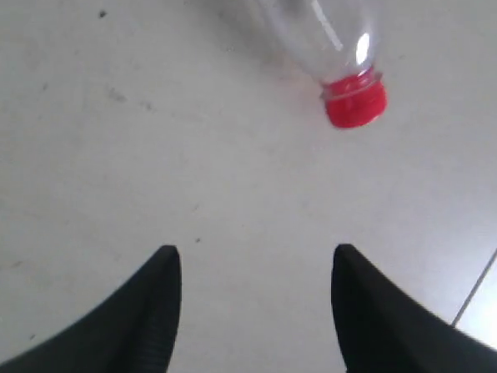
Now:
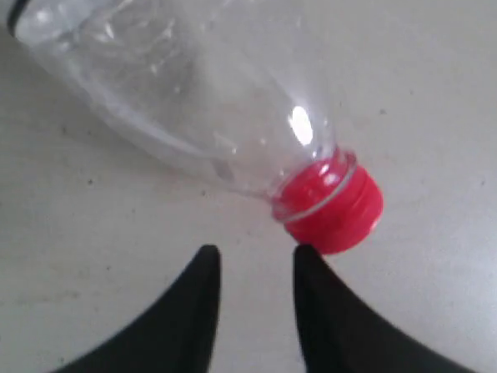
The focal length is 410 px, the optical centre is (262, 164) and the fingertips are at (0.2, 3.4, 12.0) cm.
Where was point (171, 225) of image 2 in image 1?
[258, 91]
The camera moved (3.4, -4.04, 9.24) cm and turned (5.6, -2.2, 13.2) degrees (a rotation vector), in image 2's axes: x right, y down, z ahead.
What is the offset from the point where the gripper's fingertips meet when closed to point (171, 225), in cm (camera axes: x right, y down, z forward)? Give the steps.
In image 1: (258, 91)
Lens distortion: small
Corrected for the turn = (258, 91) rotated by (-5.6, 2.2, -13.2) degrees = (262, 132)
Disparity in y = 132 - 225 = -93 px
Pixels from centre = 132 - 164 = -32 px
Depth = (focal length * move down - pixels from centre * move ahead) / disparity = (410 * (-4.04) - (-32) * 9.24) / (-93) = (-1656.4 - (-295.68)) / (-93) = -1360.72 / (-93) = 14.6 cm
Right of the camera = (x - centre x) * depth / focal length = (171 - 262) * 14.6 / 410 = -3.2 cm
Down from the camera = (y - centre y) * depth / focal length = (225 - 164) * 14.6 / 410 = 2.2 cm
Offset = (right, down, depth) - fingertips = (-3.2, 2.2, 14.6) - (0.2, 3.4, 12.0) = (-3.4, -1.2, 2.6) cm
Between the fingers? no
